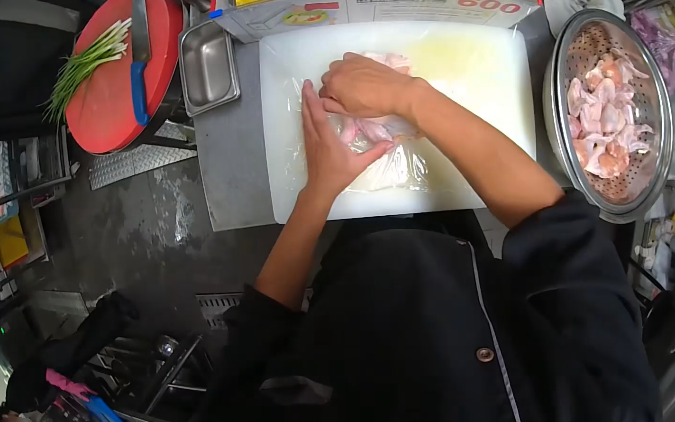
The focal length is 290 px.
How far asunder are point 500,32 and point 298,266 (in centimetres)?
54.1

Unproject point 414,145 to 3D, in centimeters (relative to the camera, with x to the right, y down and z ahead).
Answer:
(12.7, -11.0, 46.8)

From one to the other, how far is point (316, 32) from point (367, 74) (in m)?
0.189

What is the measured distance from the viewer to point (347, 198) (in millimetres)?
497

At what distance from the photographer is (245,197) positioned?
1.732ft

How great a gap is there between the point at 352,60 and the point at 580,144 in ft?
1.468

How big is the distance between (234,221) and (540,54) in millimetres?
708

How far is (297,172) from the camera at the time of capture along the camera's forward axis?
19.64 inches

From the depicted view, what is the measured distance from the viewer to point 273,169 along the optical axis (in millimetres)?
505

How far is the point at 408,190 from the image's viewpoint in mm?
479

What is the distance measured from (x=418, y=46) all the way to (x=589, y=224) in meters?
0.399

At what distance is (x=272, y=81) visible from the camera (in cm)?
46.7

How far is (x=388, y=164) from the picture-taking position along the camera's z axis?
48.5 cm

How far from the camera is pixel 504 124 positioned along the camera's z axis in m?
0.452

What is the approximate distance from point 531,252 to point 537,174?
7.7 cm

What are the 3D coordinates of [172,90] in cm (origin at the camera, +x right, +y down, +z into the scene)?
(-34.8, -25.0, 50.1)

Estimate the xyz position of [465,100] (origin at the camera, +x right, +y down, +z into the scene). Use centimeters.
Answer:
(22.1, -19.8, 45.3)

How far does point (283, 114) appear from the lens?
477 mm
